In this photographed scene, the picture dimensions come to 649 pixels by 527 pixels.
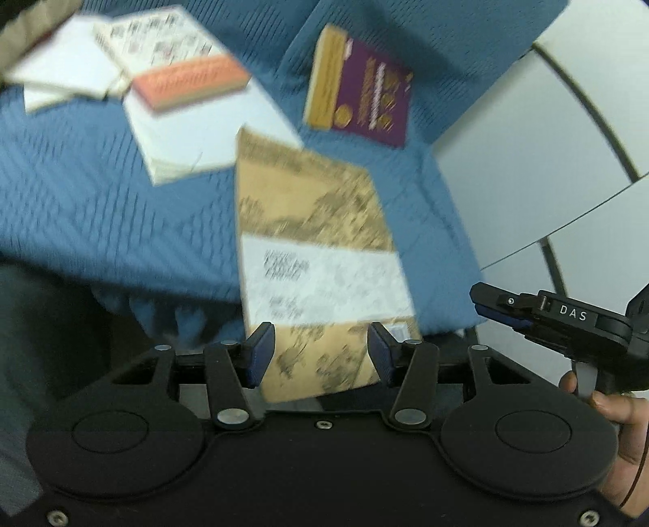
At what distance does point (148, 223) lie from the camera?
0.219 m

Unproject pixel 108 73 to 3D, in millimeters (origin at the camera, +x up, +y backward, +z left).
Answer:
(220, -238, 264)

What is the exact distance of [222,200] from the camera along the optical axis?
271 mm

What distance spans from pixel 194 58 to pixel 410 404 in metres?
0.406

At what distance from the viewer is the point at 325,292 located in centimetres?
28.1

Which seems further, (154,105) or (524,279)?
(524,279)

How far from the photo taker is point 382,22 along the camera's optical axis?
346 mm

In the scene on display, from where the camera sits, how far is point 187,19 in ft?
1.011

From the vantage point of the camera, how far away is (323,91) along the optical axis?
0.376m

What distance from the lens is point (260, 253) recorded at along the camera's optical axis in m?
0.258

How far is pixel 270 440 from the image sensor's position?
5.1 centimetres

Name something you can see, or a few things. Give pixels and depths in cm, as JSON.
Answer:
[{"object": "purple book", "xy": [361, 89], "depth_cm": 40.8}, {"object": "textured blue bed cover", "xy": [102, 211], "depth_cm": 19.4}, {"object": "tan book", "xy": [312, 243], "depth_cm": 29.6}]

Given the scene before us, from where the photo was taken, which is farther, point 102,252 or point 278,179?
point 278,179

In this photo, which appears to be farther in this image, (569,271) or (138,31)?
(569,271)

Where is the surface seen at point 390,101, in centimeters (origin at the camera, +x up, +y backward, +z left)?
(26.0, -45.4, -10.9)

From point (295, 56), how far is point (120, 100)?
0.879 ft

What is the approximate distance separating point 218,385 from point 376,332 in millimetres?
75

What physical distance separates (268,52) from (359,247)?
0.345 metres
